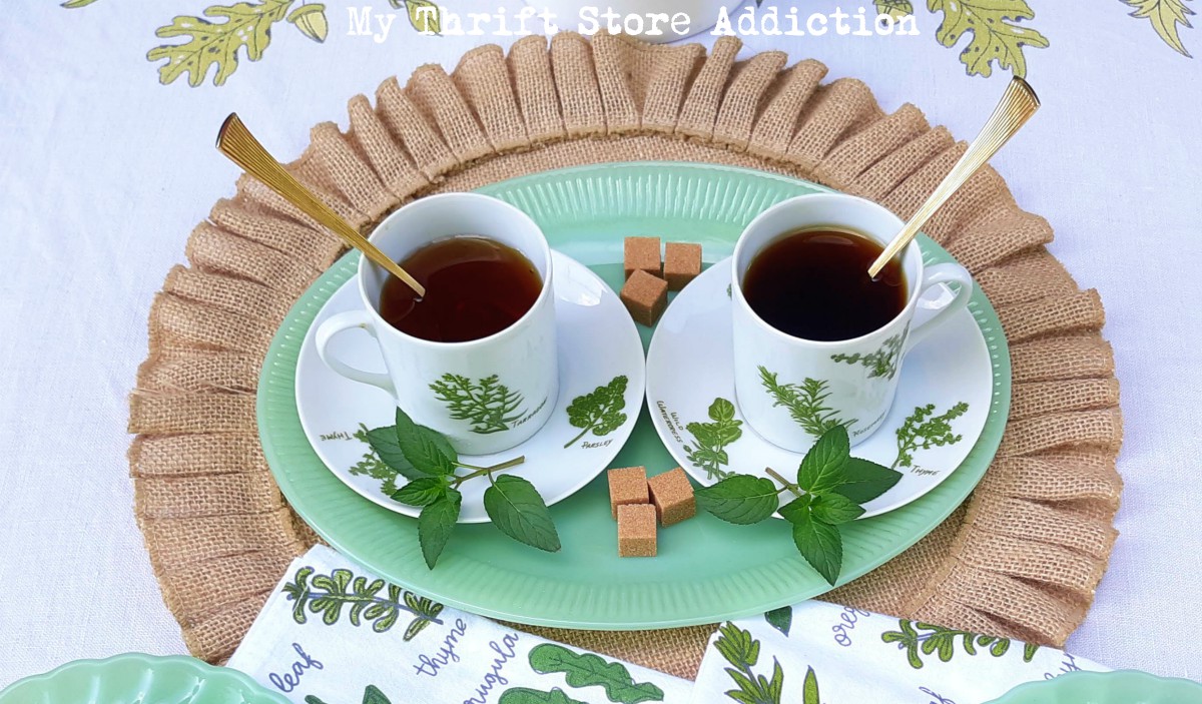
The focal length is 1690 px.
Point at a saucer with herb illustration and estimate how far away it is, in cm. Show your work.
Pixel: (899, 441)
Opposite edges: (647, 387), (1008, 405)
Size in the image = √((1008 − 647)² + (405 − 387)²) = 361 px
Real size ≈ 14.6 cm
Distance from the camera = focal length × real size ÷ size in the image = 1690 × 14.6 ÷ 361 = 68.3 cm
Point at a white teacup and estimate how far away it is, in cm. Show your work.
Pixel: (473, 369)
Opposite edges: (422, 198), (494, 451)
Size in the image = √((494 − 422)² + (451 − 198)²) = 263 px
Real size ≈ 10.2 cm
Distance from the camera = focal length × real size ÷ size in the image = 1690 × 10.2 ÷ 263 = 65.5 cm
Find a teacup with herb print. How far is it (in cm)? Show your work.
Pixel: (829, 316)
Opposite edges: (781, 446), (870, 203)
Size in the image = √((870 − 781)² + (446 − 203)²) = 259 px
Real size ≈ 10.0 cm
Distance from the camera = focal length × real size ÷ size in the image = 1690 × 10.0 ÷ 259 = 65.3 cm
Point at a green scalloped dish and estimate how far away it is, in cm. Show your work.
Pixel: (582, 523)
Opposite edges: (281, 487), (1009, 391)
Size in the image = √((1009 − 281)² + (487 − 391)²) = 734 px
Real size ≈ 29.0 cm
Distance from the camera = focal length × real size ÷ size in the image = 1690 × 29.0 ÷ 734 = 66.8 cm
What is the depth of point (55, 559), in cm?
70.4
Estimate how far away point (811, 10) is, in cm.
85.6
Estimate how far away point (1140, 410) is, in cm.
71.4
